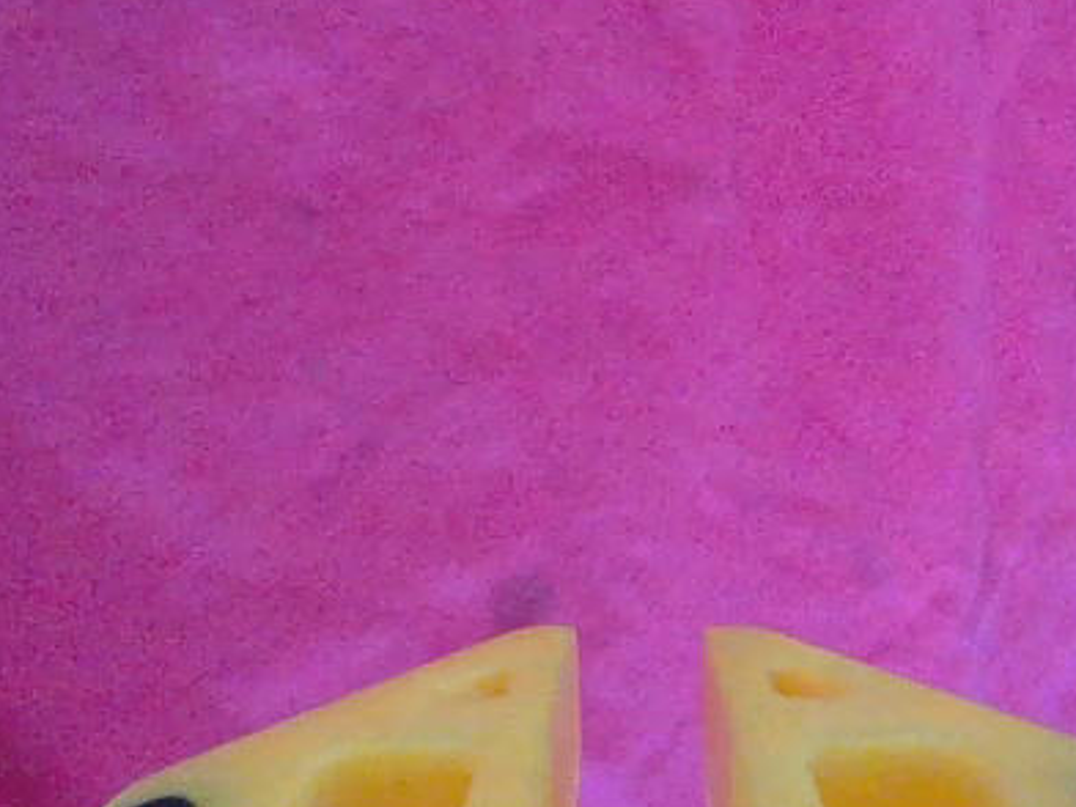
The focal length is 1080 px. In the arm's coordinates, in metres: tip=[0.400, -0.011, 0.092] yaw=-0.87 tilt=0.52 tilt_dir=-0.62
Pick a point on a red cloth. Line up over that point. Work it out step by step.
Red cloth: at (827, 127)
Spot straight below the gripper: (396, 388)
Gap right in the image ≈ 0.071 m
Gap up in the image ≈ 0.029 m
Image right, in the arm's axes = (cos(yaw), sin(yaw)) = (cos(-0.87), sin(-0.87)) = (0.645, -0.764)
Image up, in the arm's axes = (-sin(yaw), cos(yaw)) = (0.764, 0.645)
Move = gap right × image right + gap up × image up = 0.071 × (0.645, -0.764) + 0.029 × (0.764, 0.645) = (0.068, -0.036) m
Goal = tip + move = (0.400, -0.011) + (0.068, -0.036) = (0.468, -0.047) m
Length of the move = √(0.068² + (-0.036)²) = 0.077 m
Lined up already (within 0.02 m)? 0.077 ≥ 0.02, so no
